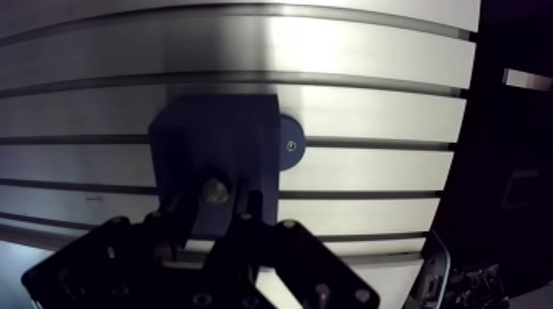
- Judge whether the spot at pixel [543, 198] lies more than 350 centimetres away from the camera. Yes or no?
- No
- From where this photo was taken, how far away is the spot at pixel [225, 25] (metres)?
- Estimated at 0.205 metres.
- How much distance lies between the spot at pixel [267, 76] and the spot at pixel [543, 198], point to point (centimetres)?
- About 220.1 centimetres, straight-line.
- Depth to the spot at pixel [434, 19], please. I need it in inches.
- That's 7.9 inches.
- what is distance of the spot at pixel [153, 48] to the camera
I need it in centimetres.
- Approximately 21.0 centimetres.
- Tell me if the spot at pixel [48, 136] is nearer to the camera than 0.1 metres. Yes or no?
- No
